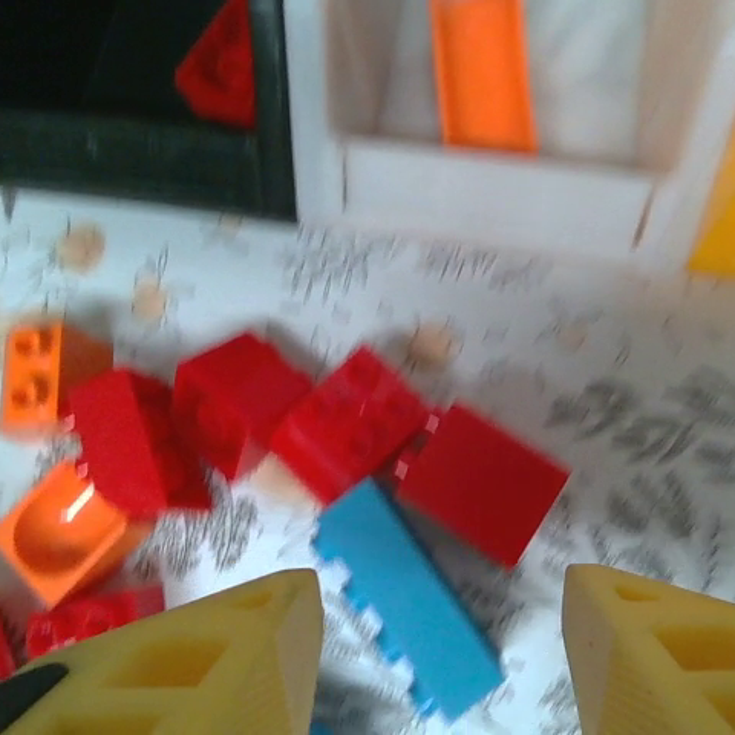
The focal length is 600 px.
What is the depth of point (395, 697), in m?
0.180
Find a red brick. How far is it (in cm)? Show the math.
Pixel: (478, 483)
Edge pixels: (423, 445), (540, 523)
Span in the image = √((540 − 423)² + (523 − 445)²) = 141 px
Real span ≈ 3.8 cm
Depth = focal length × real span ÷ span in the image = 600 × 3.8 ÷ 141 = 16.2 cm
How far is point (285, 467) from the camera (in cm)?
19.6
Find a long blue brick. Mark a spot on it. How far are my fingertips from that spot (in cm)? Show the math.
Where the fingertips would meet: pixel (443, 594), depth ≈ 9.3 cm
Long blue brick: pixel (403, 597), depth ≈ 15.8 cm
Ahead = object depth − fingertip depth = 15.8 − 9.3 = 6.5 cm
Right of the fingertips ≈ -1.0 cm
Down from the fingertips ≈ 2.5 cm
Total distance = √(ahead² + right² + down²) = √(6.5² + (-1.0)² + 2.5²) = 7.0 cm
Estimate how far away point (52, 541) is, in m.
0.184
